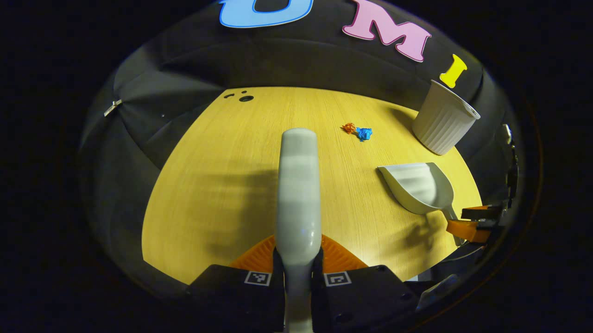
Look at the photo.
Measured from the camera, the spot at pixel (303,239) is 0.10m away.
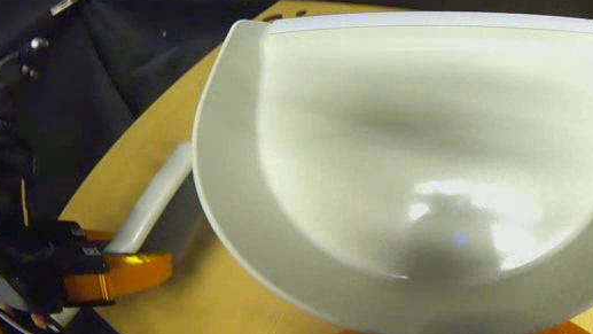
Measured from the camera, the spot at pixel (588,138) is 0.12m away.
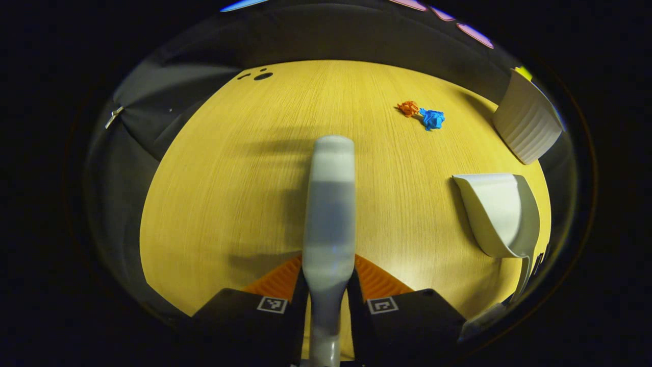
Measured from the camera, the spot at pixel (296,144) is 0.22m away.
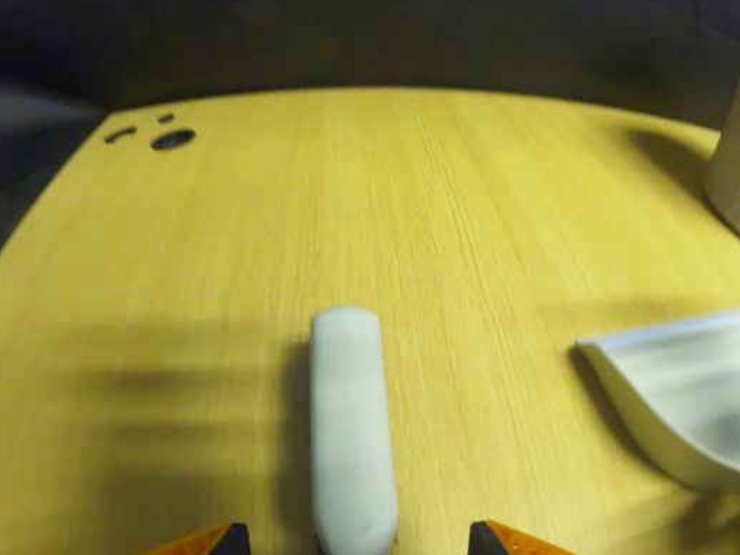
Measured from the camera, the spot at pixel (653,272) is 0.32m away.
